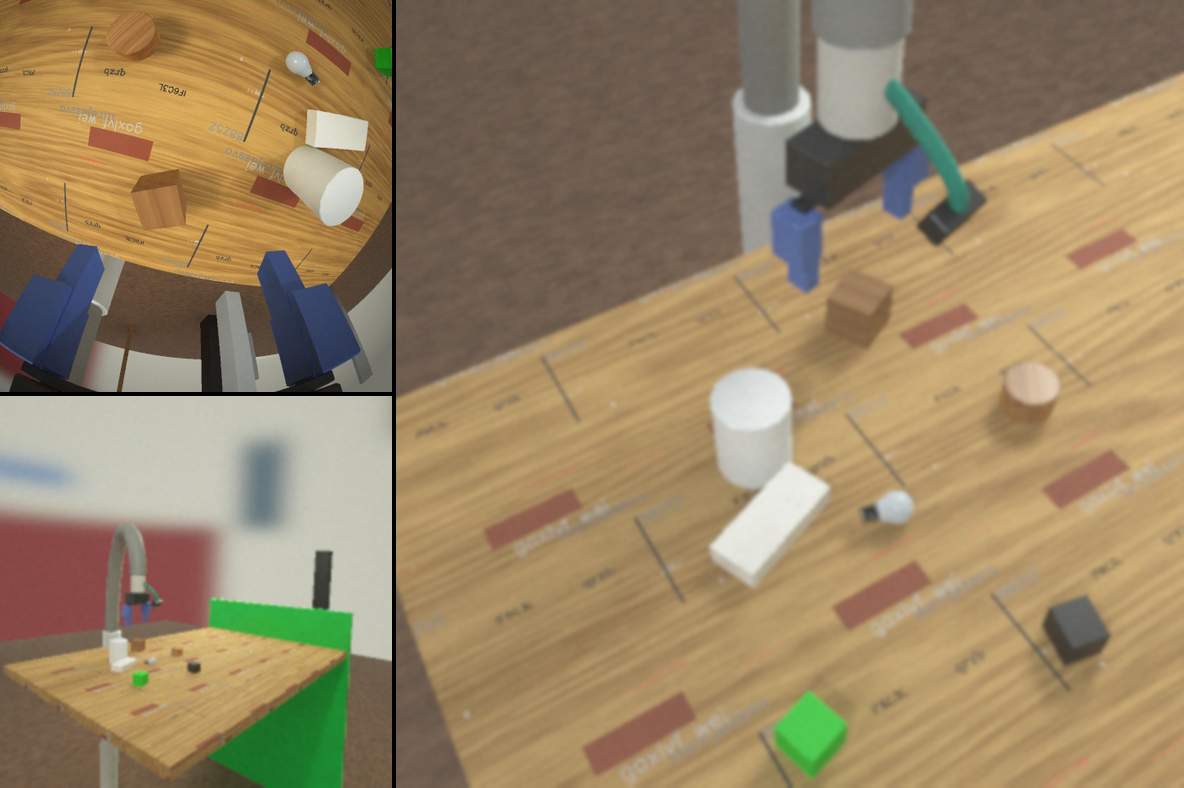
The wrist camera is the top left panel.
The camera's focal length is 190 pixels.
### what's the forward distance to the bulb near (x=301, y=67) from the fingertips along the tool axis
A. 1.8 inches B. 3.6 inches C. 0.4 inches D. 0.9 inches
B

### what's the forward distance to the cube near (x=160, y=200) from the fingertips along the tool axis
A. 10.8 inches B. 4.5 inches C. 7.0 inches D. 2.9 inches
D

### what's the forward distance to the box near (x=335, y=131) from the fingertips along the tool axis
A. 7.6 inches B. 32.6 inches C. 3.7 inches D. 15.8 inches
C

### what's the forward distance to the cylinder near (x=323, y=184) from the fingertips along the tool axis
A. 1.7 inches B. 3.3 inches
A

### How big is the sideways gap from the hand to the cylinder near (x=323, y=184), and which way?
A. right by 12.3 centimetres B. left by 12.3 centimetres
A

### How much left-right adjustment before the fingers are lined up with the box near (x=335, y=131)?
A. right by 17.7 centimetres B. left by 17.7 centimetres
A

